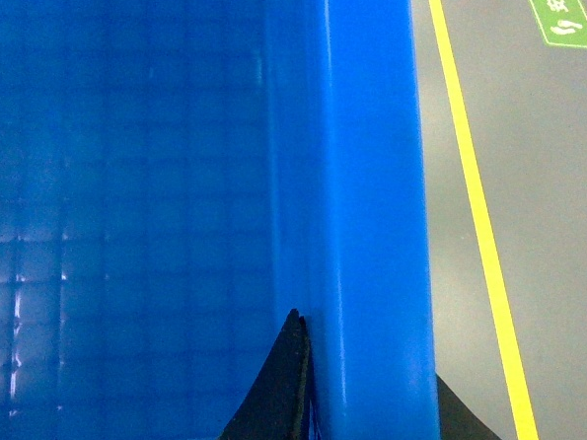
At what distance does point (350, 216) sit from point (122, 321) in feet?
0.590

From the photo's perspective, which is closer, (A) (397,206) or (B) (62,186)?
(A) (397,206)

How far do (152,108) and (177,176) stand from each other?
4.0 cm

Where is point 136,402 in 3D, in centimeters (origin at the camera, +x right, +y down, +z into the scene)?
(-8.3, 9.7, 20.9)

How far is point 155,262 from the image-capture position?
0.212 m

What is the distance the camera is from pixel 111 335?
207 mm

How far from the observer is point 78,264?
21.1 cm

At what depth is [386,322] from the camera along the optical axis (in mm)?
63

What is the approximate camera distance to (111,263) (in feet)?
0.688

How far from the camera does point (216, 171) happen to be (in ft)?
0.761

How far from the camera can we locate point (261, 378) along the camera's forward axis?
0.222 feet

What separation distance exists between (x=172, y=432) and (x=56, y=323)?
8.4 centimetres

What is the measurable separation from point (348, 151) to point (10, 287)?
22.1 centimetres

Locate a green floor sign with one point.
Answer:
(564, 15)

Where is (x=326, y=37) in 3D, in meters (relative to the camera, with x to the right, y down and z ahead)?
(0.006, -0.032, 0.070)

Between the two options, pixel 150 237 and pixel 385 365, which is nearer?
pixel 385 365

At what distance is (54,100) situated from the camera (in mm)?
229

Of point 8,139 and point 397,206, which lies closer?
point 397,206
